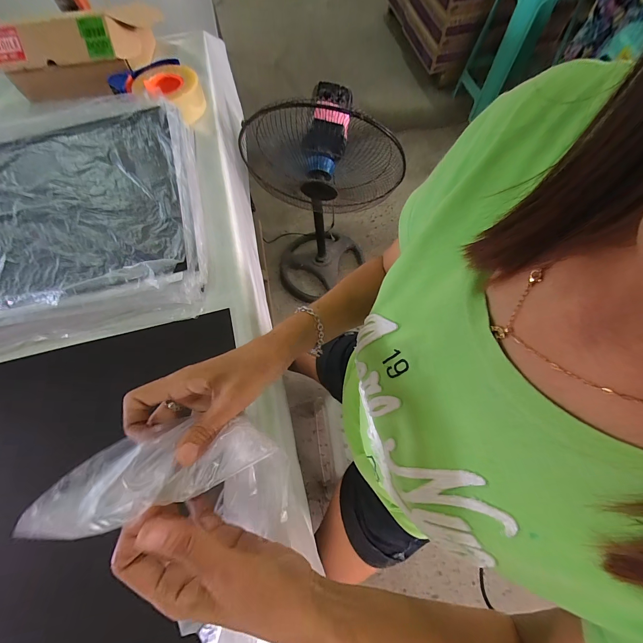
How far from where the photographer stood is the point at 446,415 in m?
0.219

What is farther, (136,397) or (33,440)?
(33,440)

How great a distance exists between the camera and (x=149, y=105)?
0.573 m

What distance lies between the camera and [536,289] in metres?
0.161

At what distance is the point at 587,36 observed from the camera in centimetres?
144.1

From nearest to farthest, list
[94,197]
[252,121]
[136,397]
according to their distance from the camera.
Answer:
1. [136,397]
2. [94,197]
3. [252,121]

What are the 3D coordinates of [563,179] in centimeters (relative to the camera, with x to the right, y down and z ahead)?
(12.4, -7.3, 15.4)

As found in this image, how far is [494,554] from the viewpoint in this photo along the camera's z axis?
0.201 m

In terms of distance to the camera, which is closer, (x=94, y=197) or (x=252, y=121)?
(x=94, y=197)

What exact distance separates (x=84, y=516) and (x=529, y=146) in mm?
338

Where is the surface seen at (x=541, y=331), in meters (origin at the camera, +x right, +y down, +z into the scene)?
(0.115, 0.005, 0.157)

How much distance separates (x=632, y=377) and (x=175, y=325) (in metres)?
0.473

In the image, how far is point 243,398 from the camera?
23.9 cm

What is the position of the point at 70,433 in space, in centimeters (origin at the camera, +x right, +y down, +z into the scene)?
(-44.6, 19.9, 53.5)

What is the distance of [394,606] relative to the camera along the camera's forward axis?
232 mm

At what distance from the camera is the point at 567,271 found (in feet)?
0.485

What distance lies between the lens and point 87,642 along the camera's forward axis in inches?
14.50

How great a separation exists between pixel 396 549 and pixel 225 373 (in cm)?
46.3

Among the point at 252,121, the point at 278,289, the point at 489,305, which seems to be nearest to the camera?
the point at 489,305

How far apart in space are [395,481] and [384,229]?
1539mm

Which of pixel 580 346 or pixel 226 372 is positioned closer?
pixel 580 346

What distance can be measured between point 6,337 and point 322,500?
1047 millimetres

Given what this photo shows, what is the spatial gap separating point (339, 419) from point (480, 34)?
2.572 metres
